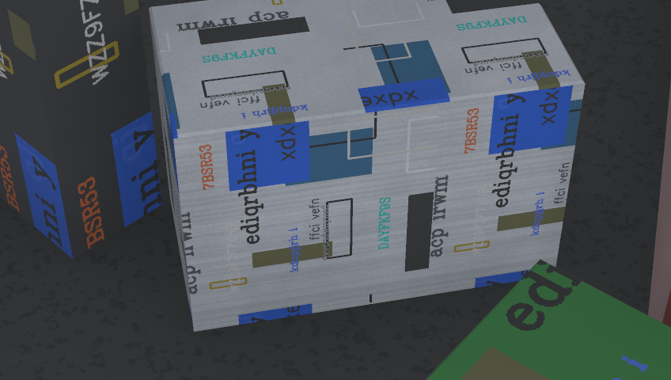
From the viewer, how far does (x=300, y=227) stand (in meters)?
0.398

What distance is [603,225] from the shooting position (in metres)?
0.456

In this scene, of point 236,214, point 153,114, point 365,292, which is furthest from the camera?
point 153,114

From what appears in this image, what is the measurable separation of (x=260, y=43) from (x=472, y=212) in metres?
0.082

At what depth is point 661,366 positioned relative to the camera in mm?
339

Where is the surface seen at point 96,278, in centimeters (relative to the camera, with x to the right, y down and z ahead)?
(-7.7, 2.9, 43.7)

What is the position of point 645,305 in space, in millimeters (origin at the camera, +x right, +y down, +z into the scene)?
(99, 37, 429)

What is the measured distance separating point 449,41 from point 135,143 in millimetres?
110

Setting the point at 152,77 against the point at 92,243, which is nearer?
the point at 92,243

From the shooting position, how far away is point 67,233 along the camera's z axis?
1.427 ft

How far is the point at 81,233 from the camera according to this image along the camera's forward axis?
0.439 metres

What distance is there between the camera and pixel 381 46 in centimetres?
39.5

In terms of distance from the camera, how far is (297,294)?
0.418m

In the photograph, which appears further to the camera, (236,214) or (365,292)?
(365,292)

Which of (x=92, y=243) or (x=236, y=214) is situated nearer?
(x=236, y=214)

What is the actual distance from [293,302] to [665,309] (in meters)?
0.117

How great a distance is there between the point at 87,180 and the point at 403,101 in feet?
0.370

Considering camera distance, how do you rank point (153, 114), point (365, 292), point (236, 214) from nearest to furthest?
1. point (236, 214)
2. point (365, 292)
3. point (153, 114)

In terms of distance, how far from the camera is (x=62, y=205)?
0.426 metres

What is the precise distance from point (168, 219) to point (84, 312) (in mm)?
48

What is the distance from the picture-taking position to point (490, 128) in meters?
0.388

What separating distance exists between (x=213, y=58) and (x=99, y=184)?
69 millimetres

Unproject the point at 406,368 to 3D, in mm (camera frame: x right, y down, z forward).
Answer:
(22, 54, 410)
